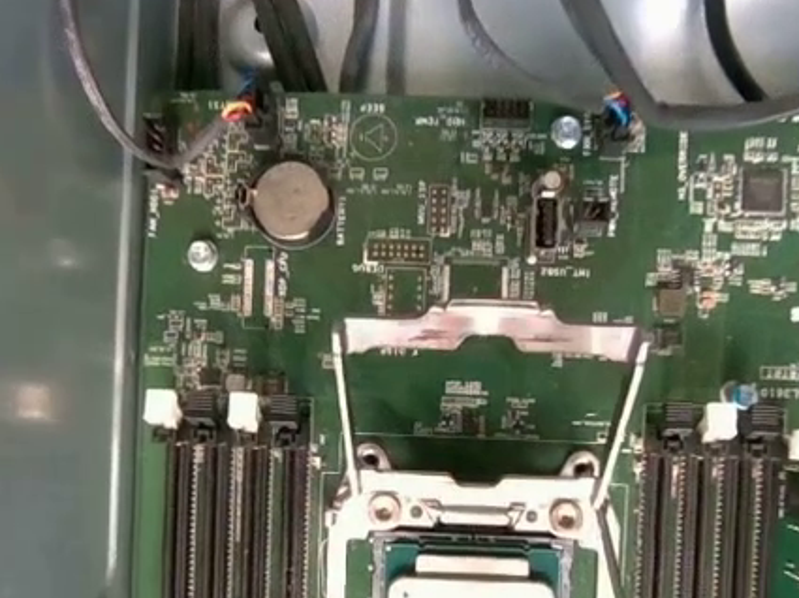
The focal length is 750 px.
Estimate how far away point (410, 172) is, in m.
0.196
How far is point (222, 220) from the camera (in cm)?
19.7
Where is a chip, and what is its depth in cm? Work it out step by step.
Position in the image: (764, 183)
Opposite edges: (763, 166), (763, 213)
Span in the image = 213 - 166 = 47 px
Real span ~ 1.2 cm
Distance = focal length * real span / span in the image = 750 * 1.2 / 47 = 19.1 cm
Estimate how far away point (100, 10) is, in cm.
17.3
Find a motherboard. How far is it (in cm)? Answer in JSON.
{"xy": [508, 284], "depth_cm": 19.5}
